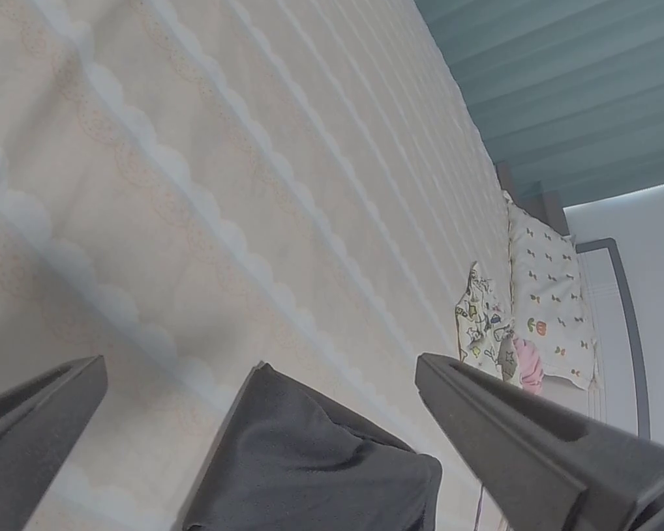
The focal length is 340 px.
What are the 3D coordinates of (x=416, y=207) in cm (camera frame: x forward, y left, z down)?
(46.8, -11.8, -7.7)

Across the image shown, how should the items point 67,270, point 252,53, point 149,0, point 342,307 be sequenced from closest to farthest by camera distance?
1. point 67,270
2. point 149,0
3. point 252,53
4. point 342,307

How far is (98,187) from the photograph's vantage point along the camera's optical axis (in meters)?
0.130

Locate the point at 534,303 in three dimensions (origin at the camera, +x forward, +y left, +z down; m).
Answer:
(1.104, -0.682, 0.145)

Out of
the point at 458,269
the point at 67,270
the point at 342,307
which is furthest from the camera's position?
the point at 458,269

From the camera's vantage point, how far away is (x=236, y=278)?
0.647 ft

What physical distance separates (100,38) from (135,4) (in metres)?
0.041

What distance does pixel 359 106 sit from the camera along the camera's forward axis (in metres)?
0.368

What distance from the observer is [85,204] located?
12.4cm

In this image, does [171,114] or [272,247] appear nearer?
[171,114]

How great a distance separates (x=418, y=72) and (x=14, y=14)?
71.8cm

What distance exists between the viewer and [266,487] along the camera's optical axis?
17.8 centimetres

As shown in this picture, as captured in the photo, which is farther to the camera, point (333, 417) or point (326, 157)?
point (326, 157)

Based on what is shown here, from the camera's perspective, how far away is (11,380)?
0.094 meters

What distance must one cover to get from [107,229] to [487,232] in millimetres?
952

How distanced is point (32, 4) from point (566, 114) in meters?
1.813

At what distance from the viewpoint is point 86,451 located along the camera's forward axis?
117mm

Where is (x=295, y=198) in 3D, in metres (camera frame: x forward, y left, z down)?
(0.250, 0.027, -0.050)

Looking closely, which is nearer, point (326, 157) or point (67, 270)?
point (67, 270)

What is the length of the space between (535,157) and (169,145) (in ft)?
6.042

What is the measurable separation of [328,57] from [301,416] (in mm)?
341

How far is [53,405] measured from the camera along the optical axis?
0.194 ft

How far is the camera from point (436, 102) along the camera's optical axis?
71.4 centimetres
